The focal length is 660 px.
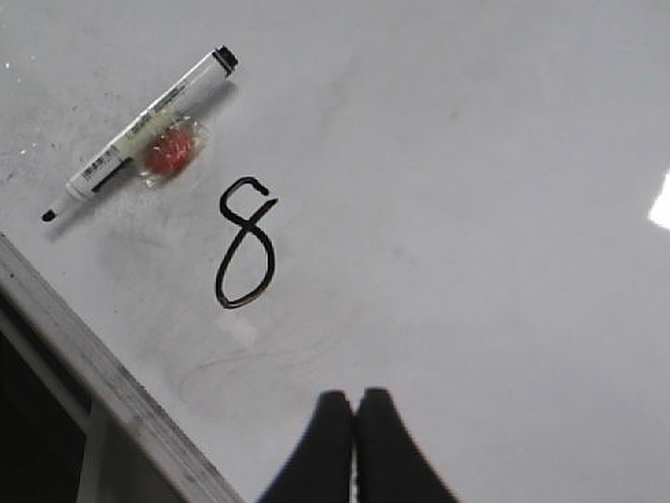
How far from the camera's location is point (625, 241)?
11.24 inches

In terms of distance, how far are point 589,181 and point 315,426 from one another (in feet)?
0.799

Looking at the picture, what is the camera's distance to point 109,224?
0.382m

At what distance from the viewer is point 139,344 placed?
0.346 m

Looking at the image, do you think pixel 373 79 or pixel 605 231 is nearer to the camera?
pixel 605 231

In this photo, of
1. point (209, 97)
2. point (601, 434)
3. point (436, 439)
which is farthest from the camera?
point (209, 97)

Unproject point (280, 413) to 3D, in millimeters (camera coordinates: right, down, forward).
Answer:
(-25, 75, 309)

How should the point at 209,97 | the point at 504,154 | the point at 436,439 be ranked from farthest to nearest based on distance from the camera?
the point at 209,97 → the point at 504,154 → the point at 436,439

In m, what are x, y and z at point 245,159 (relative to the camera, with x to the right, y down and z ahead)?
(-0.049, -0.050, 0.369)

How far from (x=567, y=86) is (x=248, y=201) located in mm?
172

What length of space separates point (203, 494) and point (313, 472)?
0.785 feet

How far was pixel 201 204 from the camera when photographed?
367mm

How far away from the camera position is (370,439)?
0.092 m

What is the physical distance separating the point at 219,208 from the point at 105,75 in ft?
0.445

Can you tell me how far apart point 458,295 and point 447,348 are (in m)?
0.025

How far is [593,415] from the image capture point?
0.265 metres

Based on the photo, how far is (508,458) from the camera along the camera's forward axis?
27.0 centimetres

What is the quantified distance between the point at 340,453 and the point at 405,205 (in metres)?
0.245

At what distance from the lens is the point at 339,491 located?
80 mm

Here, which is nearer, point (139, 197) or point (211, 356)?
point (211, 356)

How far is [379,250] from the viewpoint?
1.057 ft

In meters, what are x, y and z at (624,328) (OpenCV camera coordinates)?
(0.120, 0.032, 0.273)
